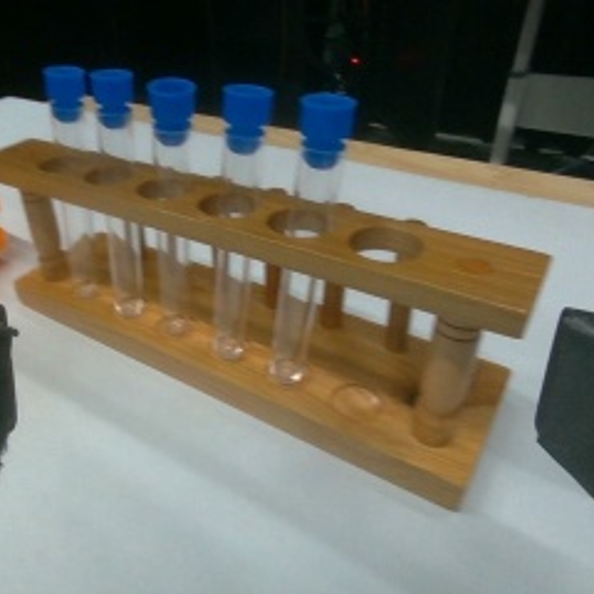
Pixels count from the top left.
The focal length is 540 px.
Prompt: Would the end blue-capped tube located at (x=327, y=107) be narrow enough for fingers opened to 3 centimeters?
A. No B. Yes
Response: B

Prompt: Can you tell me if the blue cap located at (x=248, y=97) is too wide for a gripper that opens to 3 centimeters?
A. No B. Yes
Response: A

